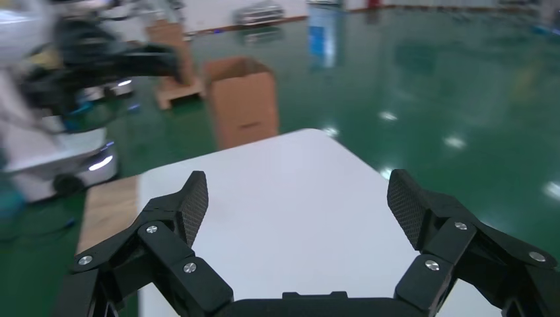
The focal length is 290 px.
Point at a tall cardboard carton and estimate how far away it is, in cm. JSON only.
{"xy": [242, 99], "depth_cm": 122.4}
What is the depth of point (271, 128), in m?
1.339
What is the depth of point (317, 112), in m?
2.760
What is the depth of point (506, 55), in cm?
333.9
